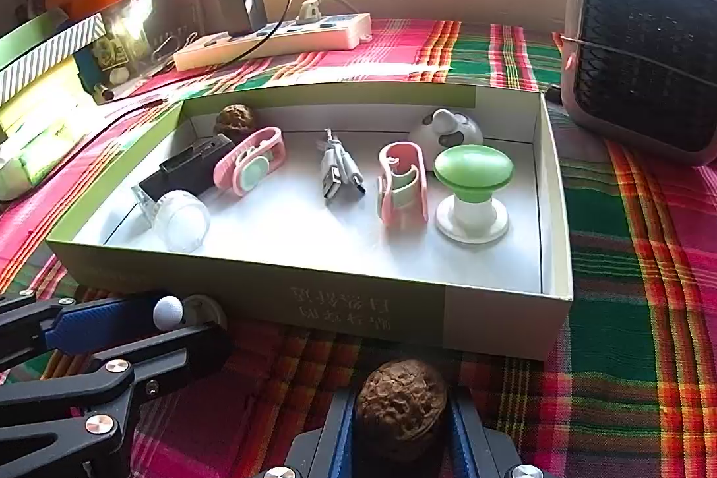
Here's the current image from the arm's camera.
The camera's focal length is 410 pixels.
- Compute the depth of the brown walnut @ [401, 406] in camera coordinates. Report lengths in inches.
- 4.1 inches
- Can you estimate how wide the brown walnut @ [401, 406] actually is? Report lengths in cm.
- 2.4 centimeters
